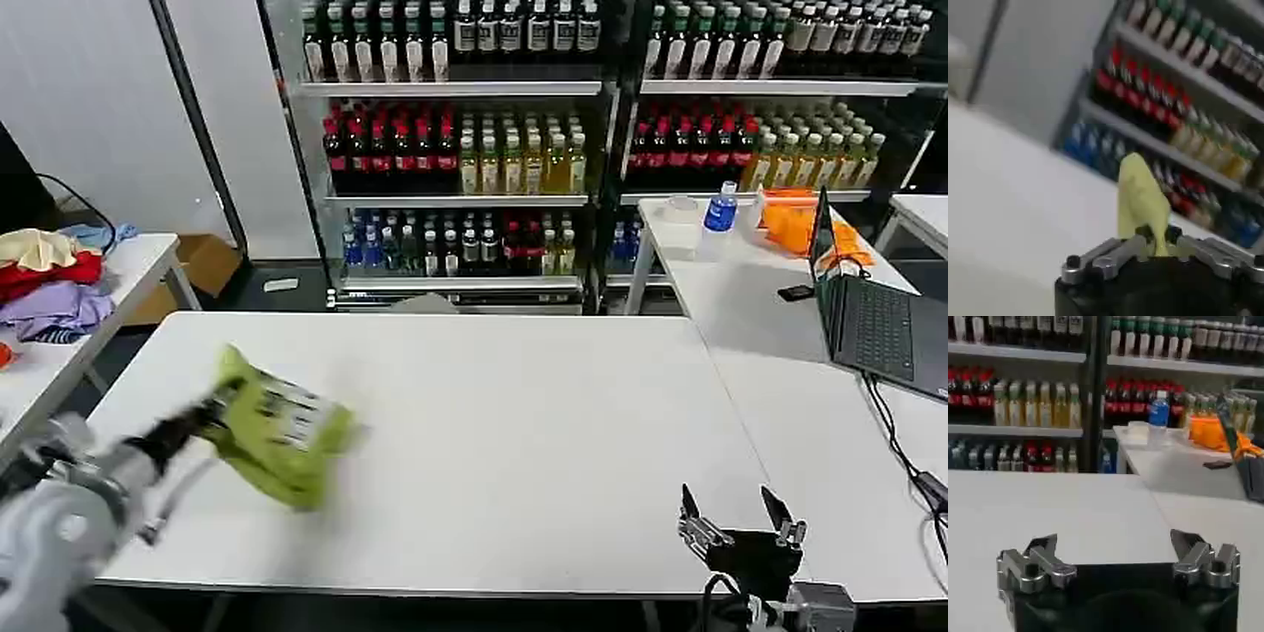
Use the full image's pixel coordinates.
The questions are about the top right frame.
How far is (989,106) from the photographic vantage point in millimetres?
1985

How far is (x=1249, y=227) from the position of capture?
1.429 metres

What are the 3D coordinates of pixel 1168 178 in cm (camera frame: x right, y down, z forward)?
(32.2, 10.7, 141.2)

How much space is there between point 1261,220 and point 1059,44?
5.153 feet

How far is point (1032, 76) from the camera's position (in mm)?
1876

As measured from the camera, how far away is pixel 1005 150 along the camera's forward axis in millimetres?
562

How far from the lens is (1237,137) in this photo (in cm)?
136.8

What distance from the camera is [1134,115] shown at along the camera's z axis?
1.334 meters

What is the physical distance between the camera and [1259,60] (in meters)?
1.193

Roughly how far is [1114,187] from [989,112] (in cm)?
162.1

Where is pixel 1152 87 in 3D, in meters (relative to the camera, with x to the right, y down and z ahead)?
(0.210, -0.316, 1.271)

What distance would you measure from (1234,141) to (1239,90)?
9.58 inches

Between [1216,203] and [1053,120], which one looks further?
[1053,120]

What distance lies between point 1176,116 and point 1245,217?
60.7 cm

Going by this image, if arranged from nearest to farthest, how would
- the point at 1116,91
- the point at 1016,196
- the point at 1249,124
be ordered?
the point at 1016,196 < the point at 1116,91 < the point at 1249,124

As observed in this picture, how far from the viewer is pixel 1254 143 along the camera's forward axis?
1.422 metres

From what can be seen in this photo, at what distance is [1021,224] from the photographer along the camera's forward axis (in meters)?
0.418

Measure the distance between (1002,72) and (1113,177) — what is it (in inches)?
42.21

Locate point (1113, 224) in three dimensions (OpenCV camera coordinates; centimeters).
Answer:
(1.5, 12.0, 51.5)

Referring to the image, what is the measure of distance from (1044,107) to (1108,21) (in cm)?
97.9

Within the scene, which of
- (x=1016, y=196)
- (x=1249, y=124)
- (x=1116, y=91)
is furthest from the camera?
(x=1249, y=124)

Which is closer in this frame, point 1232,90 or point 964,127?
point 964,127
